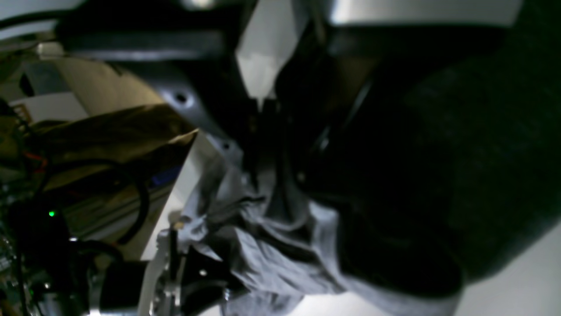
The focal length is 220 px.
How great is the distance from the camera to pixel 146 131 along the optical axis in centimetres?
87.5

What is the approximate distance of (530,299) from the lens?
0.449 feet

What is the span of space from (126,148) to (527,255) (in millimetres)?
977

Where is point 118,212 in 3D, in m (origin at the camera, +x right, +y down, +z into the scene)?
(-0.519, 0.177, 0.753)

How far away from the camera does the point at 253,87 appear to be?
0.682 feet

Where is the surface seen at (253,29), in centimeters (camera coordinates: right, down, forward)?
(-2.2, -10.4, 18.9)

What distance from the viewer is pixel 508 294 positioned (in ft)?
0.476

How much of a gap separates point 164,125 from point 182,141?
8.9 centimetres

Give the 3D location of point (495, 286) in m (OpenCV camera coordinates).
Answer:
(0.140, 0.084, 0.149)

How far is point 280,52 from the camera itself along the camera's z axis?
0.590ft

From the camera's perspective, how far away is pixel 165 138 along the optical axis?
0.901 m

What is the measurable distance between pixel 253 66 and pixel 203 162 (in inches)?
5.94

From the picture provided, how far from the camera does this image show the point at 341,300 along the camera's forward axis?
230mm

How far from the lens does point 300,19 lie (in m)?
0.163

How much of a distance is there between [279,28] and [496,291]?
235 millimetres

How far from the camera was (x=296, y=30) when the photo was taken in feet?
0.548
